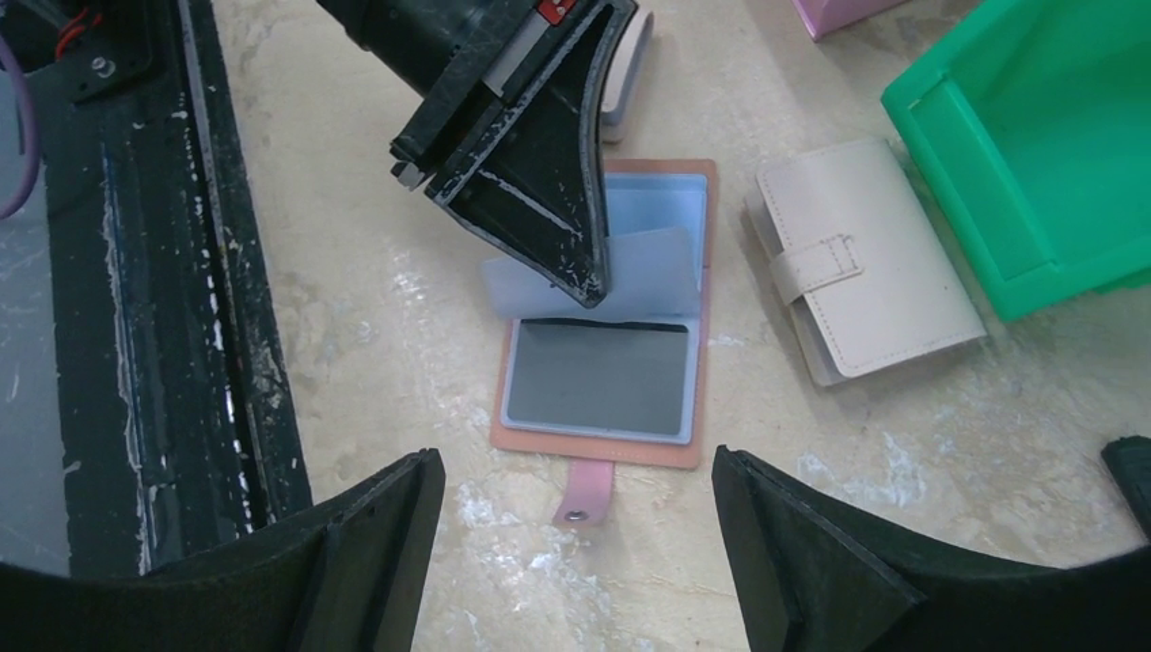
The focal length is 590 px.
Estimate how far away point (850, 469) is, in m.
0.269
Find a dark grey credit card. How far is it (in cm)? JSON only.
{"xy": [604, 374], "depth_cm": 30.2}
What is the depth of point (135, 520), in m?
0.328
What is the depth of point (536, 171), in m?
0.229
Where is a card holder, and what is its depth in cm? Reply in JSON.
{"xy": [597, 446], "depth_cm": 29.4}
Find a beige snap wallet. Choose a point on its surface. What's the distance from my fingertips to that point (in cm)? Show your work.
Where the fingertips would meet: at (576, 478), depth ≈ 14.6 cm
Beige snap wallet: at (869, 258), depth ≈ 25.9 cm
Forward = object depth - fingertip depth = 25.9 - 14.6 = 11.3 cm
Right of the fingertips ≈ 12.7 cm
Down from the fingertips ≈ -6.8 cm
Distance = √(forward² + right² + down²) = √(11.3² + 12.7² + (-6.8)²) = 18.3 cm
